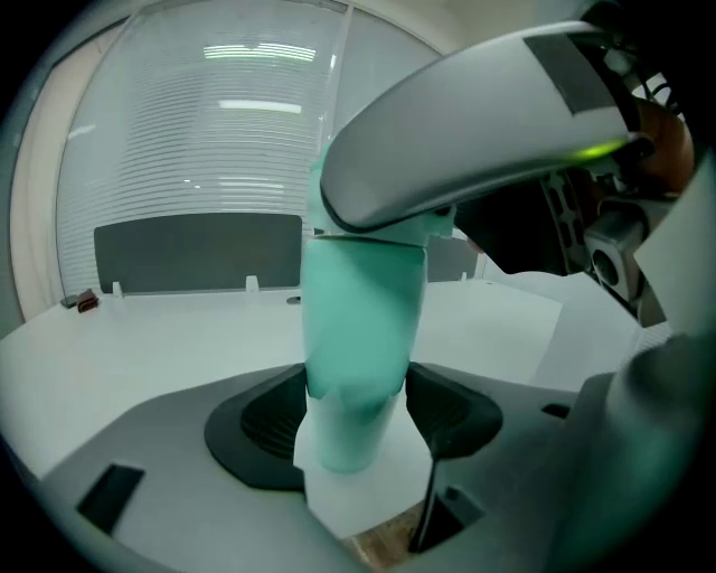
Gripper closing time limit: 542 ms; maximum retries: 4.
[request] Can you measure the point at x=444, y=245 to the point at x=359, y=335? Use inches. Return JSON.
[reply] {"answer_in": 36.4}
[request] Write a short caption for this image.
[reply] Gripper around a mint green object
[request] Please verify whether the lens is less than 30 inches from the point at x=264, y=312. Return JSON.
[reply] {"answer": true}
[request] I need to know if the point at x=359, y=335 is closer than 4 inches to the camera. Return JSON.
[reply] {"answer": true}
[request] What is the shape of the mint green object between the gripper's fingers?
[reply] Roughly cylindrical, tapering towards the bottom
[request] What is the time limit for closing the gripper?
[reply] The gripper closing time limit is 542 ms.
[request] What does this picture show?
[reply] A wrist or hand-held gripper with black fingertips is around a smooth mint green object, with another grey device reaching in from the right, above a white table in a room with blinds.
